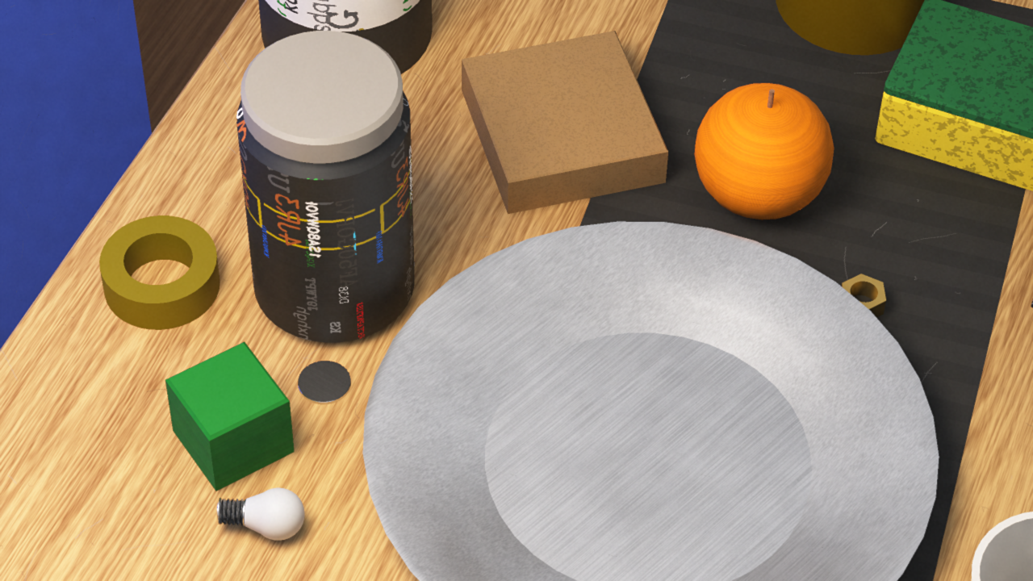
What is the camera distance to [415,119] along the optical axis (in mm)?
1238

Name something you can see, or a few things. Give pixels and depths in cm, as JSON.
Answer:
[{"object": "plate", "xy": [648, 419], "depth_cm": 111.3}]

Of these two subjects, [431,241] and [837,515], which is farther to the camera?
[431,241]

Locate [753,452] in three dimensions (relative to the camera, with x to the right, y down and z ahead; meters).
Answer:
(0.105, 0.072, 1.102)

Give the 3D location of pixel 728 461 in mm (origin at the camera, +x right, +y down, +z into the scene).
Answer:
(94, 76, 1098)

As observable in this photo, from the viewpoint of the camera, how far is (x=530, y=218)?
1196mm

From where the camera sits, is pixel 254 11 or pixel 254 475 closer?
pixel 254 475

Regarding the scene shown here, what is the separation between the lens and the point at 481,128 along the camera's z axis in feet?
4.00

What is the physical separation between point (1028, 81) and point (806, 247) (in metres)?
0.14

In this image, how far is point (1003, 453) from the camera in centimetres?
110.9

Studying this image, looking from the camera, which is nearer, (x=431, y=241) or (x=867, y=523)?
(x=867, y=523)

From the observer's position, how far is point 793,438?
1.11 meters

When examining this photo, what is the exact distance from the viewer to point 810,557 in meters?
1.06

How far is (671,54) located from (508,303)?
0.20 meters

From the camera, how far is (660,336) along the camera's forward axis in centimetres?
114.4

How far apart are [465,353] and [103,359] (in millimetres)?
166

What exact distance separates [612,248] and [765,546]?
171 mm

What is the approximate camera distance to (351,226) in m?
1.08
